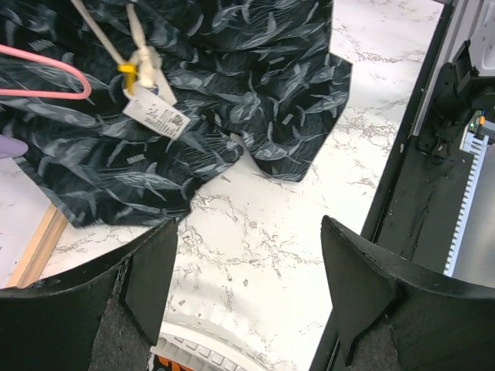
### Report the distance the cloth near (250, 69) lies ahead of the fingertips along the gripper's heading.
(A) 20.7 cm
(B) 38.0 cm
B

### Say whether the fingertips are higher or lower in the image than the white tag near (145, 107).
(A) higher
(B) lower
B

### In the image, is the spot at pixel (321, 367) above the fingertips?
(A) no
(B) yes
A

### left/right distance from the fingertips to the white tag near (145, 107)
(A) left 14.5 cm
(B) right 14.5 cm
A

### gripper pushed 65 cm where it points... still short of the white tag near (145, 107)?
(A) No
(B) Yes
A

